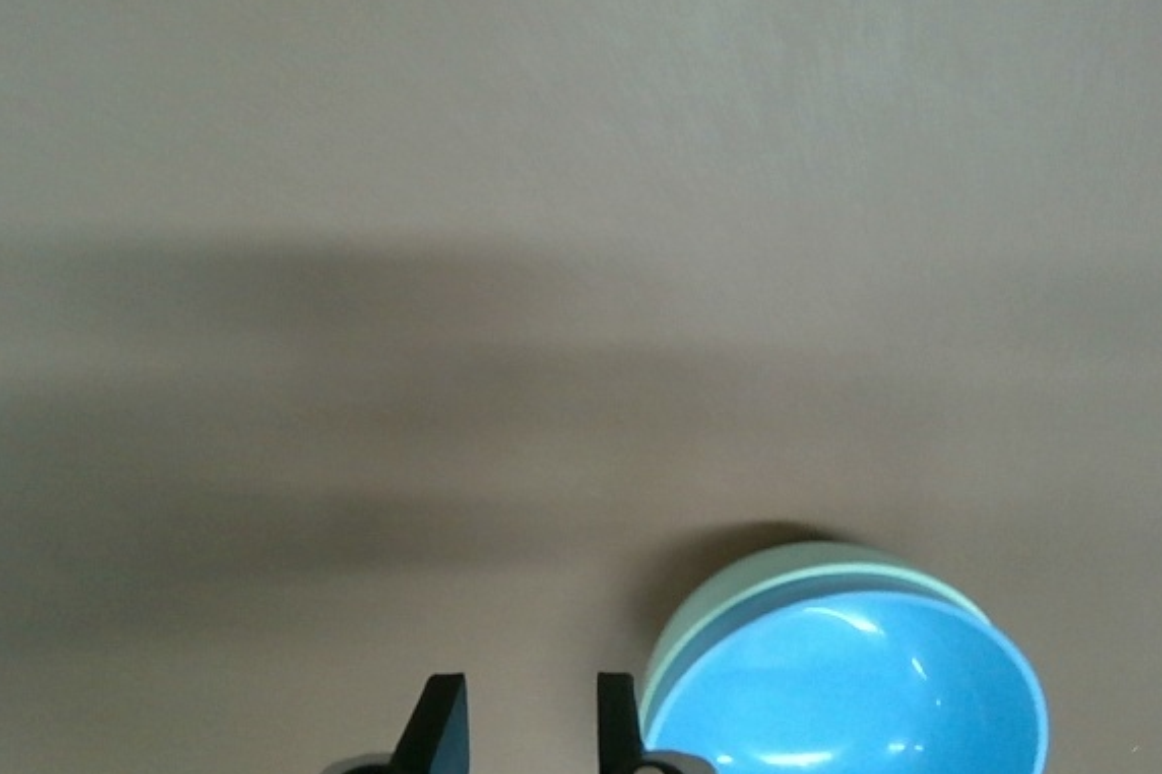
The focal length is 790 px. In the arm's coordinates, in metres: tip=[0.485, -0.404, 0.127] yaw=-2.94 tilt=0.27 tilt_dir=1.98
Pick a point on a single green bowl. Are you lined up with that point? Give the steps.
Single green bowl: pixel (738, 602)
Where the gripper would land: (531, 464)
Gap right in the picture ~ 0.067 m
Gap up in the picture ~ -0.032 m
Picture right, in the arm's axes = (cos(yaw), sin(yaw)) = (cos(-2.94), sin(-2.94)) = (-0.980, -0.200)
Picture up, in the arm's axes = (-sin(yaw), cos(yaw)) = (0.200, -0.980)
Move = gap right * picture right + gap up * picture up = 0.067 * (-0.980, -0.200) + (-0.032) * (0.200, -0.980) = (-0.072, 0.018) m
Goal = tip + move = (0.485, -0.404) + (-0.072, 0.018) = (0.413, -0.386) m
Distance to move = sqrt((-0.072)**2 + 0.018**2) = 0.074 m
Lined up (within 0.02 m)? 0.074 >= 0.02, so no
